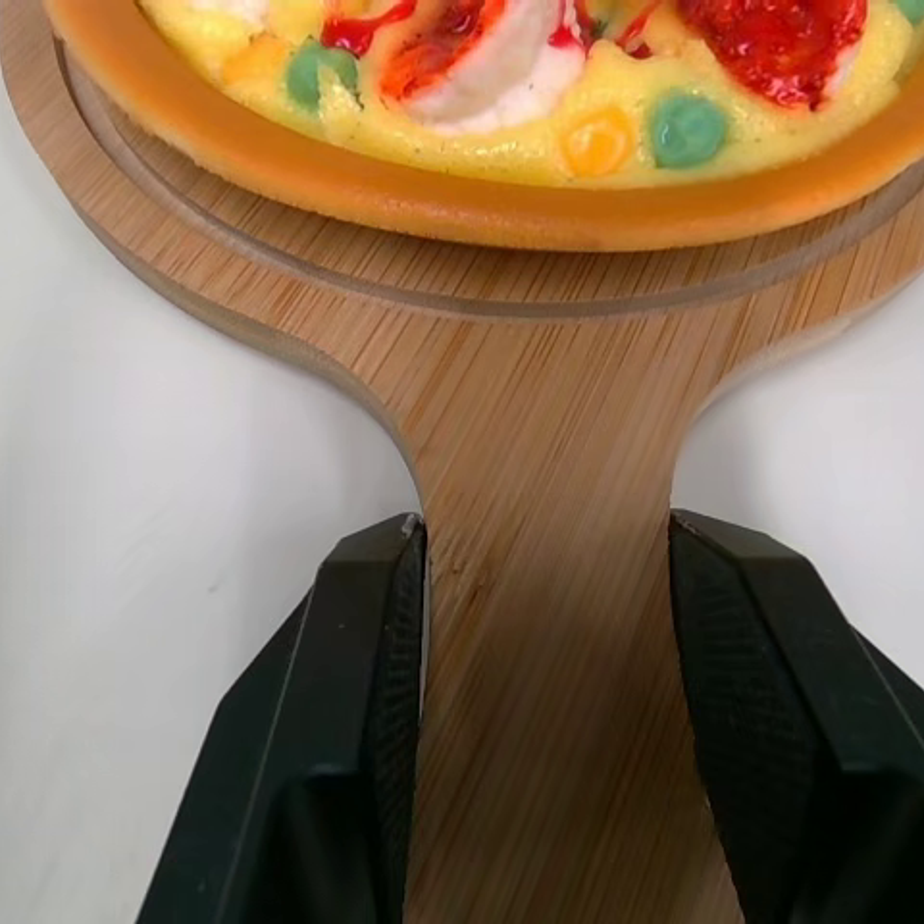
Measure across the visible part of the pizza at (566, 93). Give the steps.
Actual size ~ 9.9 cm
Endpoints: (224, 93), (898, 93)
Apparent size = 898 - 224 = 674 px
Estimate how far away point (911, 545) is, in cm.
11.3
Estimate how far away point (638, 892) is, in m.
0.082
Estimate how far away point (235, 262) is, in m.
0.108
